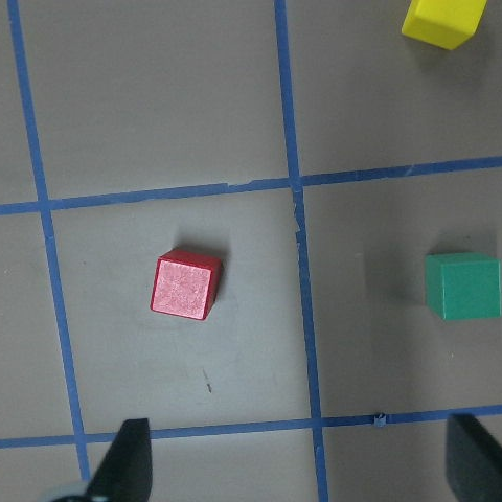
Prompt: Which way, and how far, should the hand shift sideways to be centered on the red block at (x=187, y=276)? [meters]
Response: Roughly 0.073m left for the red block at (x=187, y=276).

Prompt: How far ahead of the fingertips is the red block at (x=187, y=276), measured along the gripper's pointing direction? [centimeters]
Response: About 25.4cm, forward only.

